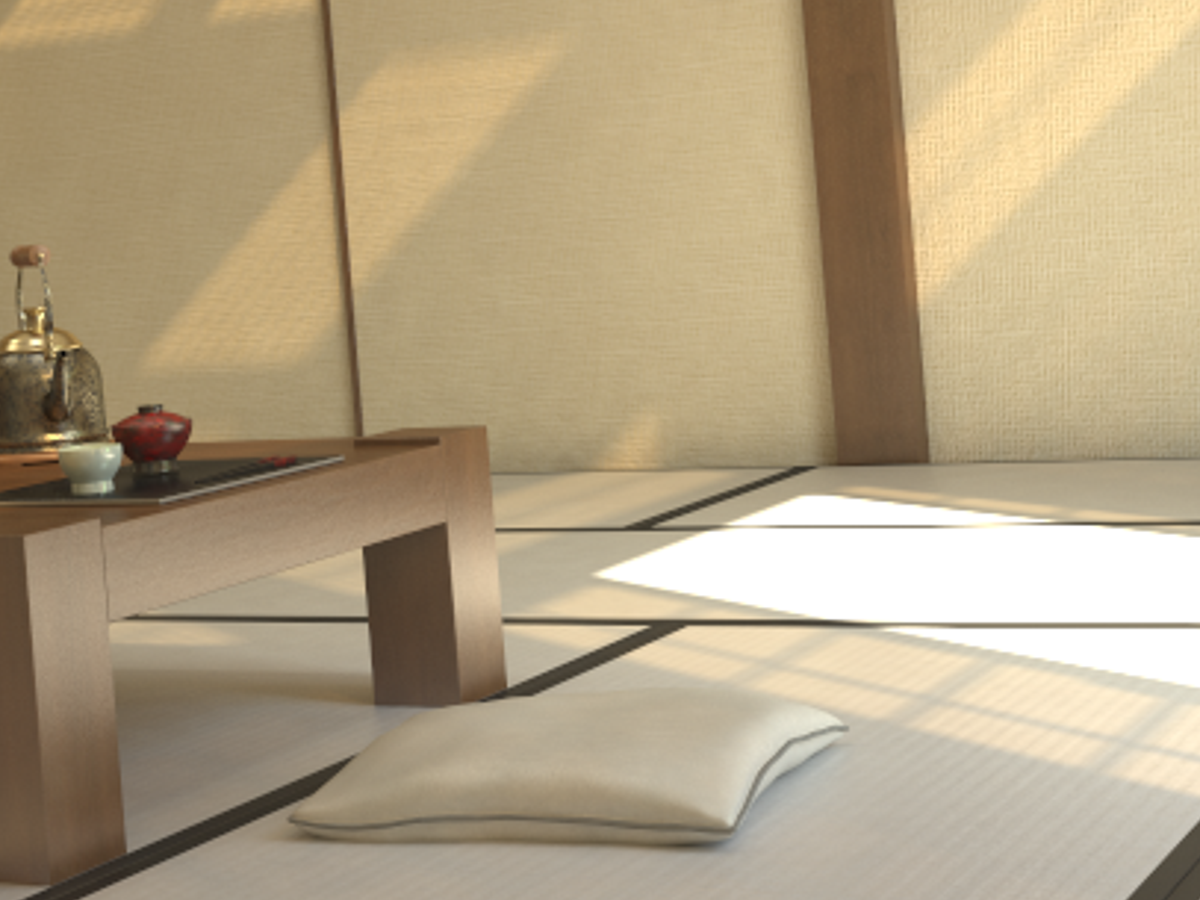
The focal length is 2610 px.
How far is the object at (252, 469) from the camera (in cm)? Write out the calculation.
Endpoints: (193, 477), (303, 464)
Actual size: about 13.2 cm
Apparent size = sqrt((303 - 193)^2 + (477 - 464)^2) = 111 px
Depth = focal length * actual size / apparent size = 2610 * 13.2 / 111 = 310.4 cm
